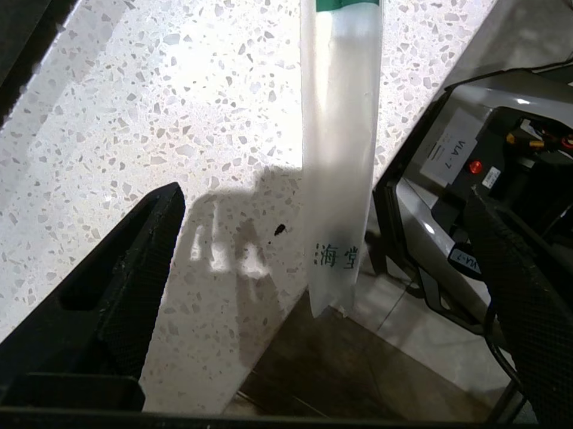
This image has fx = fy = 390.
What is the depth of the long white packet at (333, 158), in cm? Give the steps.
Physical span ≈ 3.1 cm
Endpoints: (304, 158), (373, 158)
Span in the image = 373 - 304 = 69 px
Depth = focal length * physical span / span in the image = 390 * 3.1 / 69 = 17.5 cm
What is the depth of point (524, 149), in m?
0.827
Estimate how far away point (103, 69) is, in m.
0.178
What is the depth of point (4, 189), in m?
0.185
